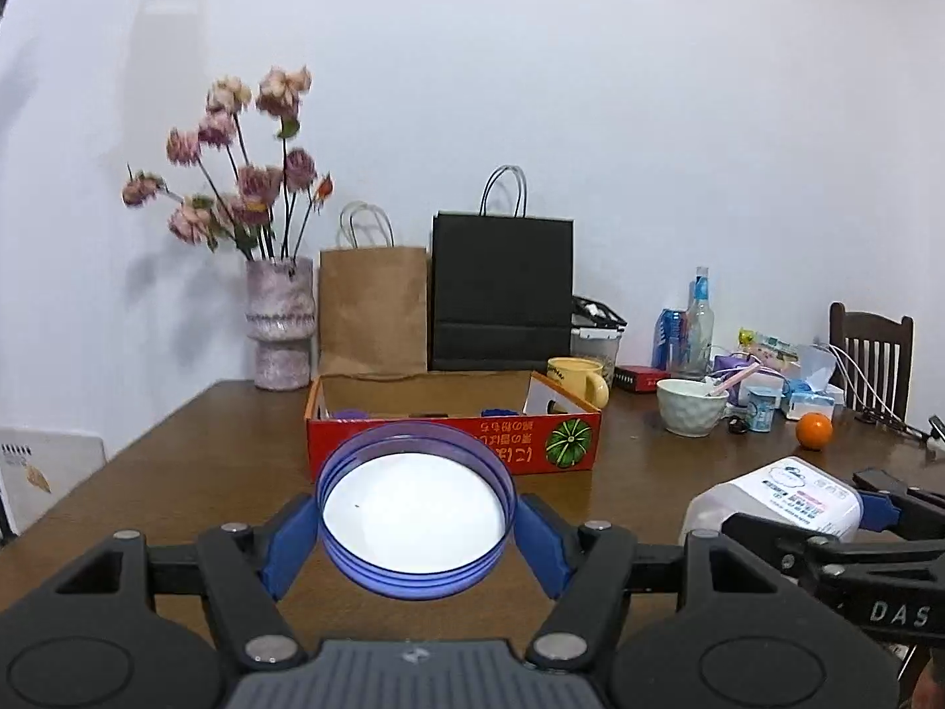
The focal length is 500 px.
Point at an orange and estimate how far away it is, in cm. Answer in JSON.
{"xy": [812, 429], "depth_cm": 56.5}
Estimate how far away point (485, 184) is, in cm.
90.5
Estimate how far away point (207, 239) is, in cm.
76.0
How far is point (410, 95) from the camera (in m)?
0.860
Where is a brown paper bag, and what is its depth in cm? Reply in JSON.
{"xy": [371, 291], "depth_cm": 88.9}
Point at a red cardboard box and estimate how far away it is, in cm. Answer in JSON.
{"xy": [554, 432], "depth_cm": 52.2}
